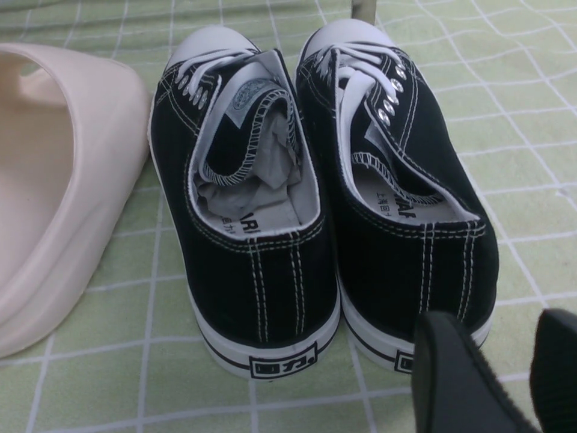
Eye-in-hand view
1. In this picture, how far from the camera is pixel (262, 374) (cm)? Roughly is fine.
24 cm.
2. Compare the depth of pixel (235, 268) and pixel (62, 400). Which is farther?
Pixel (62, 400) is further away.
3. Find the distance between pixel (526, 344) and the camera. Answer in cm. Roughly is fine.
Roughly 26 cm.
4. More than 10 cm between the camera and pixel (385, 200)? Answer yes or no.
Yes.
